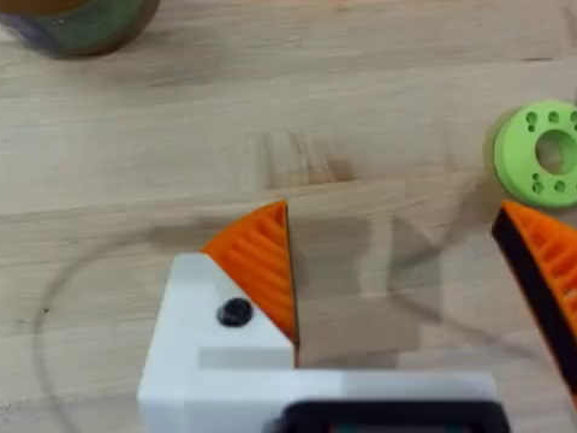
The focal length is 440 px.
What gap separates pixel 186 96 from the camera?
0.262 meters

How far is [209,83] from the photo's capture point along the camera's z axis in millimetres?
263

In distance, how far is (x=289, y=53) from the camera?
268 millimetres

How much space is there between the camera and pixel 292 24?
268 millimetres

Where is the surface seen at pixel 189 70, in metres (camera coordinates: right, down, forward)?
(-0.059, -0.087, 0.262)

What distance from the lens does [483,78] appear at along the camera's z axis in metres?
0.281

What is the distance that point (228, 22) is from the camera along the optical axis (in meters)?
0.264

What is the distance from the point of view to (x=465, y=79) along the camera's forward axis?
0.917 feet

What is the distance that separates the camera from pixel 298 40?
0.882 feet

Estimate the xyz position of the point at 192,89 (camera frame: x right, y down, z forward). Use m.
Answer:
(-0.057, -0.076, 0.262)

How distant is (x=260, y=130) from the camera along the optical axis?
26.6cm

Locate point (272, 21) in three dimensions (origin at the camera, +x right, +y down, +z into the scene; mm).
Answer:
(-10, -118, 267)
